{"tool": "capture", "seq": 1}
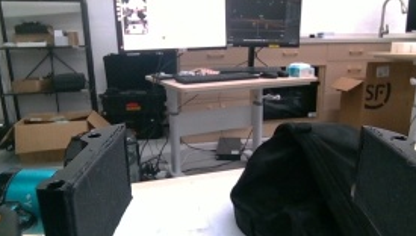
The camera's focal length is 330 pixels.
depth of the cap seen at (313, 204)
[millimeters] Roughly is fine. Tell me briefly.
289 mm or so.
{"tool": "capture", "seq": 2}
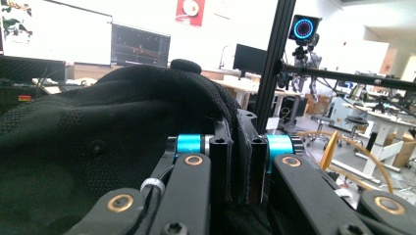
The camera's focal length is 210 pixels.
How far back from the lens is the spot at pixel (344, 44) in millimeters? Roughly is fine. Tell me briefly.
5606 mm from the camera.
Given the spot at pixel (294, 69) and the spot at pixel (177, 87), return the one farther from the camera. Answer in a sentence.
The spot at pixel (294, 69) is the more distant one.
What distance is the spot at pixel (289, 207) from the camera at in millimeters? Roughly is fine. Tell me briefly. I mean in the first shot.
304 mm, roughly.
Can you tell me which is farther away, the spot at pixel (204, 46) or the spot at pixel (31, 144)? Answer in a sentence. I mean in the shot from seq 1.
The more distant is the spot at pixel (31, 144).
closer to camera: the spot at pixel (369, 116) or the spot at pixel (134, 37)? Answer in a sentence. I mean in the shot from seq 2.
The spot at pixel (369, 116) is closest.
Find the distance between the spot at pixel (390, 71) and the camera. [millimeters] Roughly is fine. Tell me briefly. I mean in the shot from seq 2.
Approximately 5091 mm.
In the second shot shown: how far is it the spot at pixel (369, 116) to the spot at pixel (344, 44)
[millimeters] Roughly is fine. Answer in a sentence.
It comes to 5400 mm.
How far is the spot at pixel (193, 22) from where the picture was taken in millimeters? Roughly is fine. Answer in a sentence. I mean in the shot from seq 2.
Its depth is about 3333 mm.
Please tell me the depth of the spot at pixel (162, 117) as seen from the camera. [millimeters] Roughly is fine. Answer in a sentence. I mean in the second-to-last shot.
It's roughly 2880 mm from the lens.
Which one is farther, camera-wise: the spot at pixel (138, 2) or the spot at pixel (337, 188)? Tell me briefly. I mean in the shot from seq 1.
the spot at pixel (138, 2)
